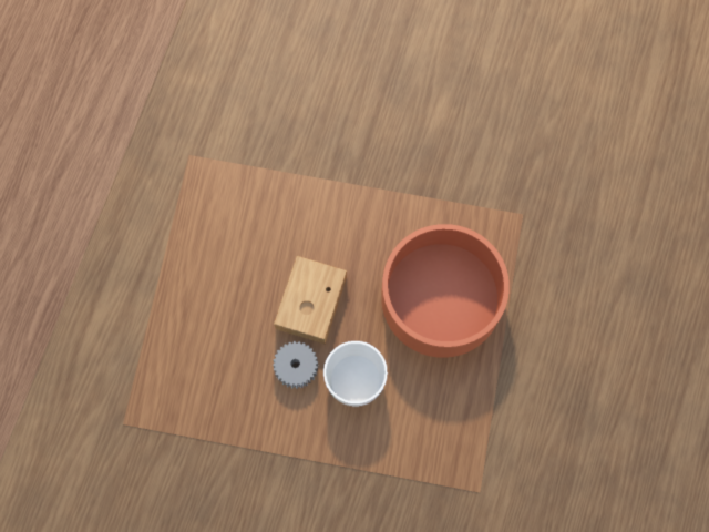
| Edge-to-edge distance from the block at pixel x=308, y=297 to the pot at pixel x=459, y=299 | 4 centimeters |
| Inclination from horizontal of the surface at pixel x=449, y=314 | 0 deg |
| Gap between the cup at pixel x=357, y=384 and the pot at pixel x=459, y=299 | 3 centimeters |
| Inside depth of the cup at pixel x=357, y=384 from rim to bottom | 4 centimeters |
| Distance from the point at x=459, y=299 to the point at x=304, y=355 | 16 centimeters |
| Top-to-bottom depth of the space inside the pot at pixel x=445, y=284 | 5 centimeters |
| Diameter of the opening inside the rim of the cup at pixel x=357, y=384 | 6 centimeters |
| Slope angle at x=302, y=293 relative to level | 0 deg |
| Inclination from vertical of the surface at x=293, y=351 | 90 deg |
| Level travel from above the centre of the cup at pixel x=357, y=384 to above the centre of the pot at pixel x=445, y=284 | 12 centimeters |
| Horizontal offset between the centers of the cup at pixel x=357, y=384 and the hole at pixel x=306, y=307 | 8 centimeters |
